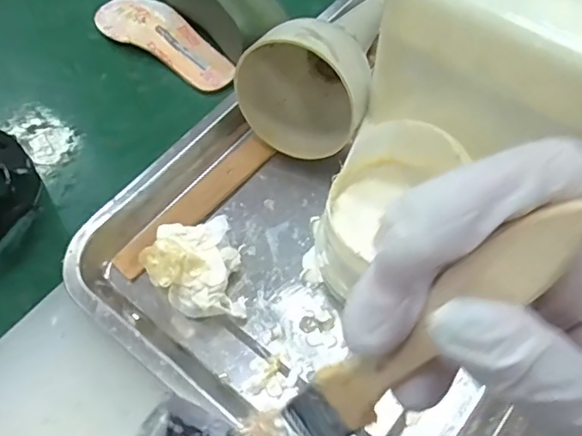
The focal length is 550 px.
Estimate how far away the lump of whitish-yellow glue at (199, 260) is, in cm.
35.0
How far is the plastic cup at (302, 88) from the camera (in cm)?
38.5
